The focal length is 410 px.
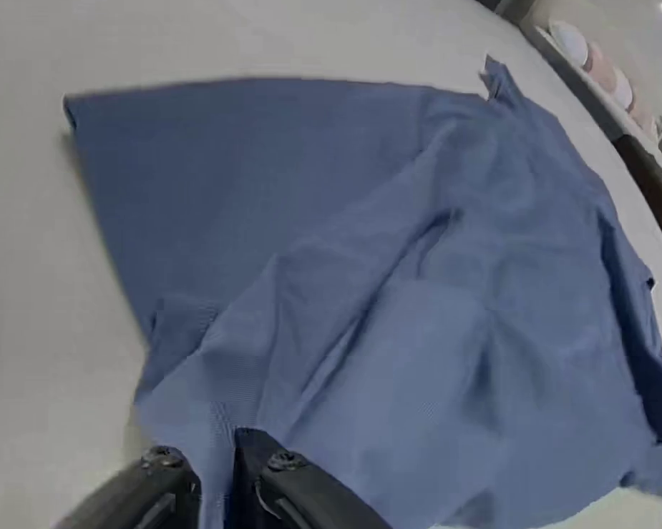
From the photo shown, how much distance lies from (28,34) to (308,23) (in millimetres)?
255

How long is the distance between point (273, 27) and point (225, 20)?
45mm

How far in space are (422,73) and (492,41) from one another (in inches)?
21.94

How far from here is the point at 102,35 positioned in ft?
0.689

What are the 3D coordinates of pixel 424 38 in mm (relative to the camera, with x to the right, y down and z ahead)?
(140, -302, 500)

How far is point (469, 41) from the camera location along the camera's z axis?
64.8cm

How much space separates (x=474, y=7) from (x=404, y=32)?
817mm

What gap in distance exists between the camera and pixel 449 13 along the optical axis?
0.740 metres

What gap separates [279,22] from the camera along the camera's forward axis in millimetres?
322

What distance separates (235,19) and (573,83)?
8.204 feet

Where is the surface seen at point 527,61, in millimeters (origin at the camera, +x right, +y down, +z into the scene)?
(529, -504, 902)

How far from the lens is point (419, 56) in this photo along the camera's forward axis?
435mm

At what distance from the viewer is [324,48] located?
32.8 cm

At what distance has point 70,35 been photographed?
0.647 feet

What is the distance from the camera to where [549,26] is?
2.421 metres

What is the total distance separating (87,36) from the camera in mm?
204

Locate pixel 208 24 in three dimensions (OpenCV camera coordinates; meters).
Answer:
(-0.085, -0.187, 0.269)
